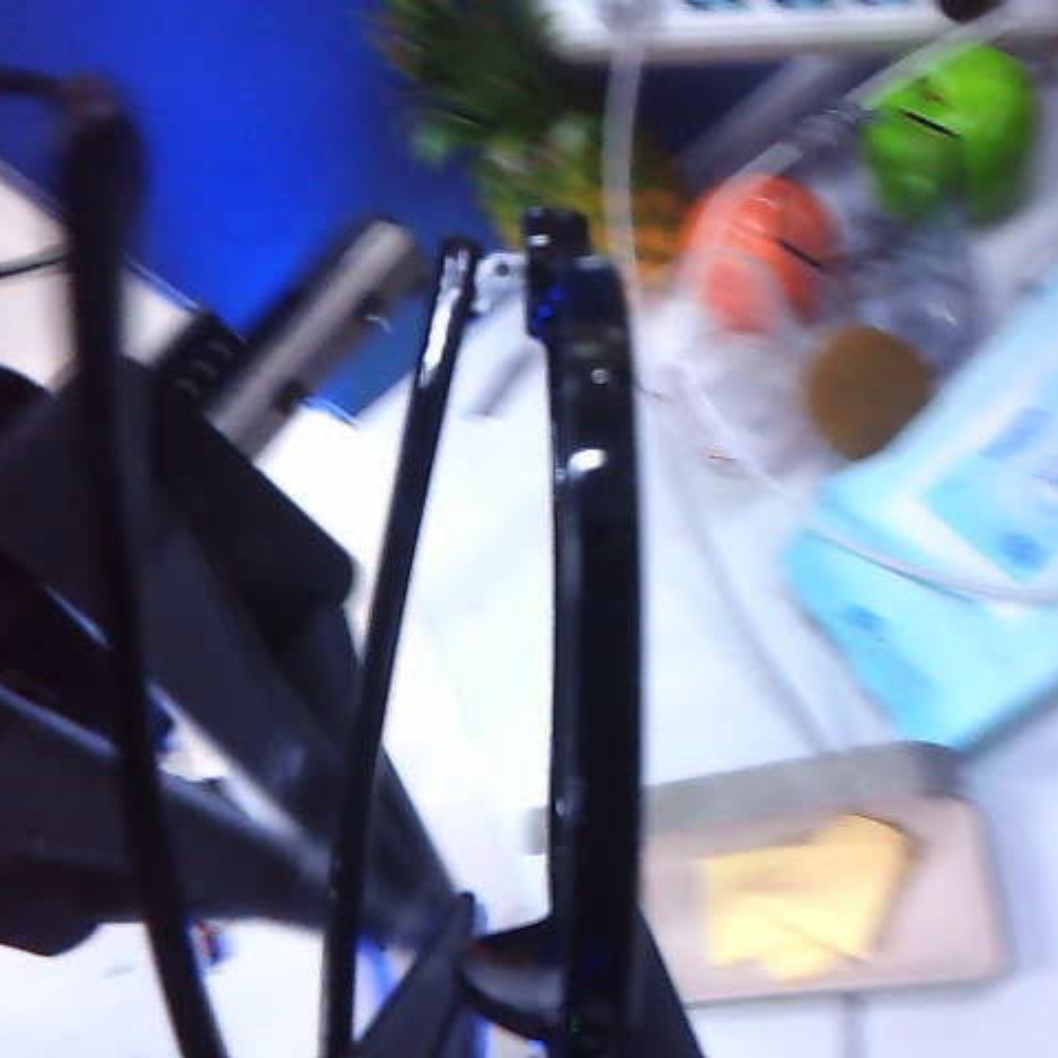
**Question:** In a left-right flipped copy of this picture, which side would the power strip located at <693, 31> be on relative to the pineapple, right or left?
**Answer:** left

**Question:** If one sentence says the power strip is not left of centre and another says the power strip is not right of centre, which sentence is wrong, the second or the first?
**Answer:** the second

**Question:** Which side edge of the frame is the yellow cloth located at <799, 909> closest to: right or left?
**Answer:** right

